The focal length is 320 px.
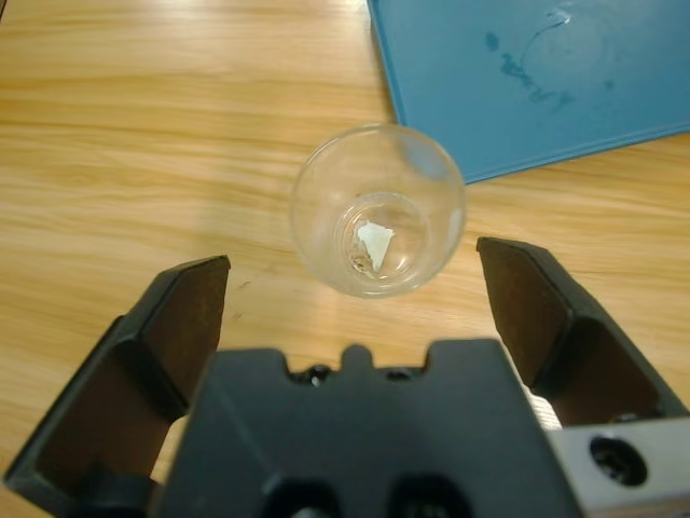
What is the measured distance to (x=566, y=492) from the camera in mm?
39

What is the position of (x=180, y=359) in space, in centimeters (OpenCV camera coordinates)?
(-4.6, 2.1, 8.5)

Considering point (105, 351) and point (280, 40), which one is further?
point (280, 40)

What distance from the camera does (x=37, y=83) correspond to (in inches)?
10.34

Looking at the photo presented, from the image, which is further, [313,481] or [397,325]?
[397,325]

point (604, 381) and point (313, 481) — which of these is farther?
point (604, 381)

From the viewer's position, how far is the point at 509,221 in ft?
0.668

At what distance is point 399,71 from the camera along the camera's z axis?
0.715 ft

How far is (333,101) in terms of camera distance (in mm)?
224

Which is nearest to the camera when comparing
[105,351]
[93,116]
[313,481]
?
[313,481]

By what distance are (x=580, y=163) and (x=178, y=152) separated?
277 millimetres

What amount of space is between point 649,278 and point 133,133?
370 millimetres

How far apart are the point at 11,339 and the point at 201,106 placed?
0.797 feet

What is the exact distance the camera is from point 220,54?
0.238m

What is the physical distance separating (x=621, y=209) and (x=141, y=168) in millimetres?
332

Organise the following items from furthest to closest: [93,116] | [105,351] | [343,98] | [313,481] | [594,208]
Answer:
[93,116] > [343,98] > [594,208] > [105,351] > [313,481]

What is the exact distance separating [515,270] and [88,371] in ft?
0.353

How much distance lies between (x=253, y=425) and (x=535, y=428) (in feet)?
0.132

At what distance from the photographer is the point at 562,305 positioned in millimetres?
74

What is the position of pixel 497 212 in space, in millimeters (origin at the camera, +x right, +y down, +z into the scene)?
(93, -43, 205)

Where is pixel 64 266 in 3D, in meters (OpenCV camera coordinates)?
(-0.226, -0.011, 0.248)

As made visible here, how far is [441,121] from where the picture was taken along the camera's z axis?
8.35 inches

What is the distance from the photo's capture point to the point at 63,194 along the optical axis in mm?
252
